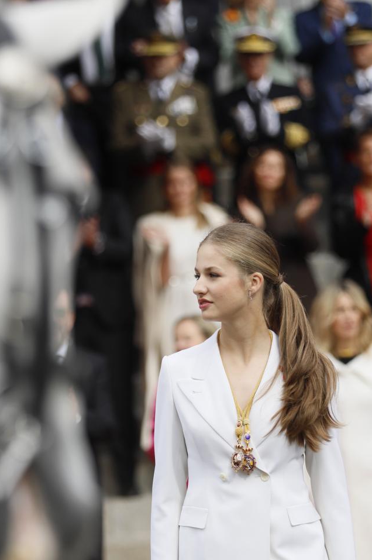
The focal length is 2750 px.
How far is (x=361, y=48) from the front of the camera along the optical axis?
16.5 metres

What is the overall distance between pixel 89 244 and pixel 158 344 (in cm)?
67

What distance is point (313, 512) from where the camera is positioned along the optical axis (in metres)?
6.58

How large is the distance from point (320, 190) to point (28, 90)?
15.8m

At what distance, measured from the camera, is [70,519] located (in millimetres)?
3071

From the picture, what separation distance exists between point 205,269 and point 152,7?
11107mm

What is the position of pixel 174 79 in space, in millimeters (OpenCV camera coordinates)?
(-71, -1178, 16203)

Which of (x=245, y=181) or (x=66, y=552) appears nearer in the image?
(x=66, y=552)

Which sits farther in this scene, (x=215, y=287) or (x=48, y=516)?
(x=215, y=287)

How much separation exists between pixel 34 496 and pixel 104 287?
12258 mm

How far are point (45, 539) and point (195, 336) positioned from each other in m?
8.46

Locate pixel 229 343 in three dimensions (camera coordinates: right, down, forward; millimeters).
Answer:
(108, 157, 6838)

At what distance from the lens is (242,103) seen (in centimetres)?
1670

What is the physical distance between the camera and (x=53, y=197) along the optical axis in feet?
10.2

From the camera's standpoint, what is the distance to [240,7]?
17673mm

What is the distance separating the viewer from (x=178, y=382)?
6.70m

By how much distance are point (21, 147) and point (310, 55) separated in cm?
1425

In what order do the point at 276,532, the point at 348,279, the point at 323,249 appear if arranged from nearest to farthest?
the point at 276,532
the point at 348,279
the point at 323,249

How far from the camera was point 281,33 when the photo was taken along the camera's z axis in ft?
57.3

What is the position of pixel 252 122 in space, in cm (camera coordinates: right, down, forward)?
(40, -95, 1662)

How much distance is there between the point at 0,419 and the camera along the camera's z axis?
299 centimetres

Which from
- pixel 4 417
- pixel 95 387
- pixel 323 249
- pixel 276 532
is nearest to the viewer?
pixel 4 417

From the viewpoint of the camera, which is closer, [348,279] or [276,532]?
[276,532]
